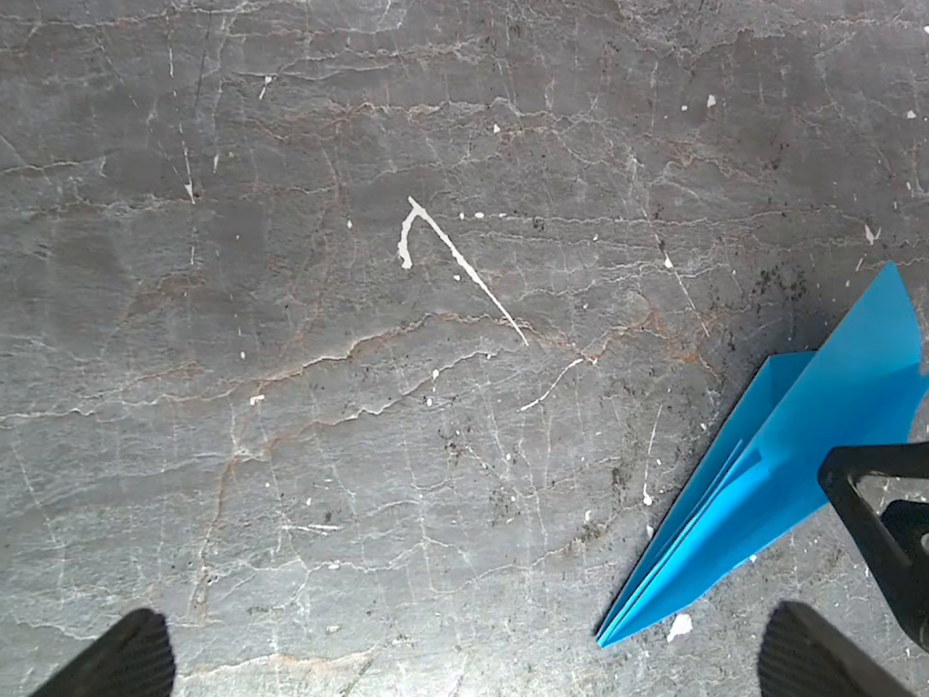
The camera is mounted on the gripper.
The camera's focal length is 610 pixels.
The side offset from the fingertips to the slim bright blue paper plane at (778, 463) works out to 13.4 cm to the right.
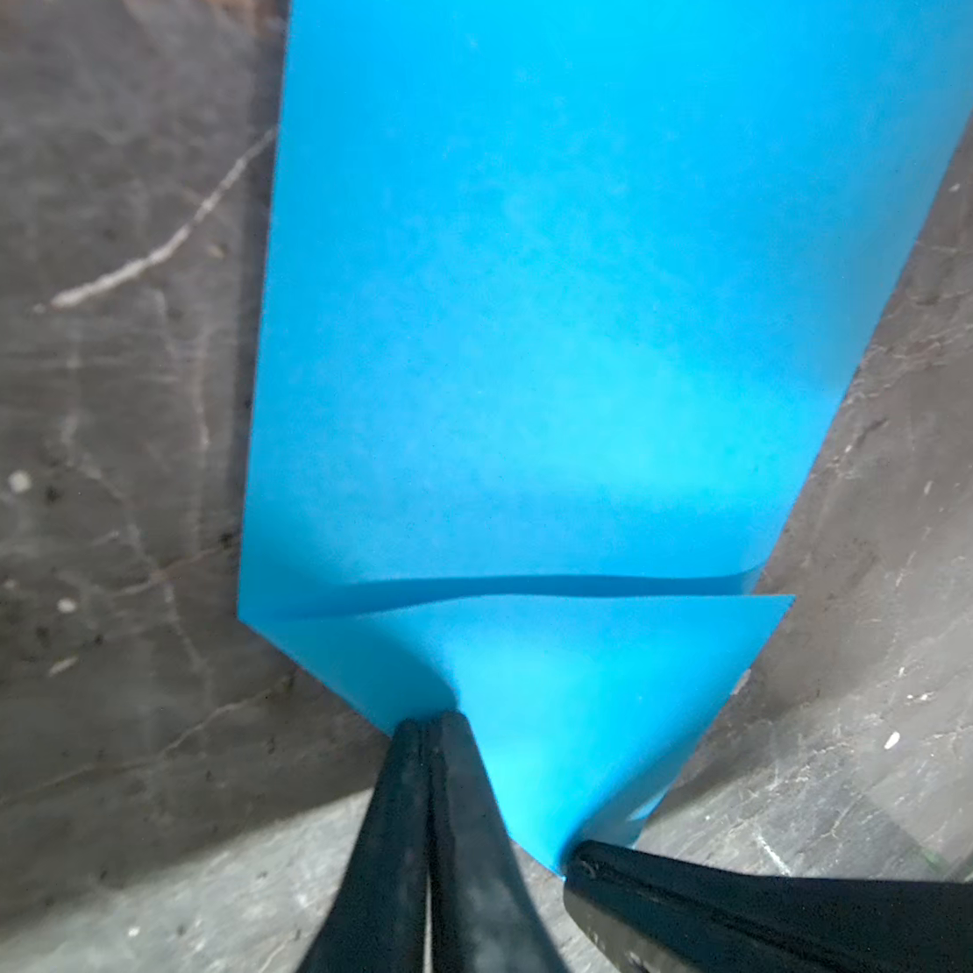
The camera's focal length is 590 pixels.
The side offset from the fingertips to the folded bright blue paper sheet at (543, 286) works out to 1.6 cm to the right.
